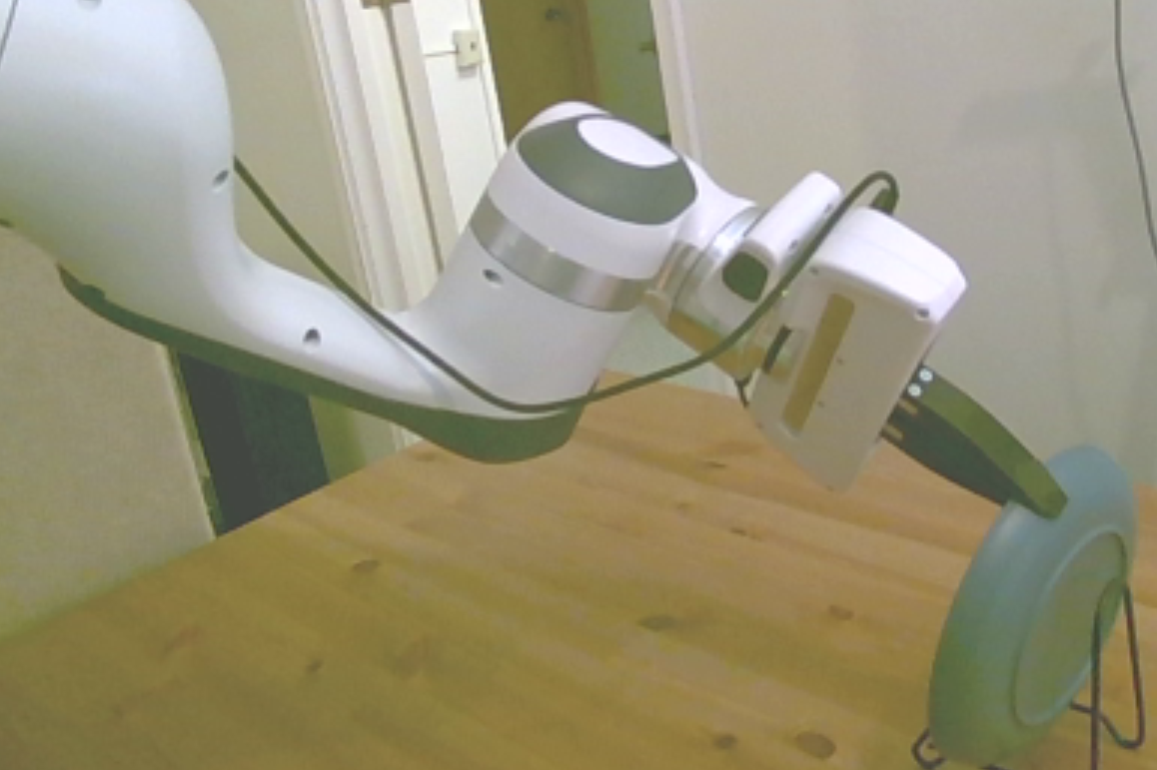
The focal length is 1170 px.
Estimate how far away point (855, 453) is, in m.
0.657
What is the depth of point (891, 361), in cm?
58.4
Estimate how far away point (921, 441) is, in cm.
62.3
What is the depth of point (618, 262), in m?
0.553
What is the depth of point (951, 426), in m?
0.601
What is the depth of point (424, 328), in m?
0.575
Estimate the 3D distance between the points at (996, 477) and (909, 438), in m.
0.051
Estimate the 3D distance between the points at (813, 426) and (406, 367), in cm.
23.2
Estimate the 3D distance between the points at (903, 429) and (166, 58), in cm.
39.4
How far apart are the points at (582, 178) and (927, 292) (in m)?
0.169
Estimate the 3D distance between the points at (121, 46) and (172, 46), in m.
0.019
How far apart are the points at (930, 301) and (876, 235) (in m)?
0.043
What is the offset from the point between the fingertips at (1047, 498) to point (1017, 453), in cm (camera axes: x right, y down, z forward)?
-1.6, -2.4, -0.1
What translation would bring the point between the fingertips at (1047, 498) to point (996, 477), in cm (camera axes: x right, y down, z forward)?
-2.7, -1.2, -0.4
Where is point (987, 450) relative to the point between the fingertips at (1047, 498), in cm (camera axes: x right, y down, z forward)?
-3.2, -2.6, -0.6
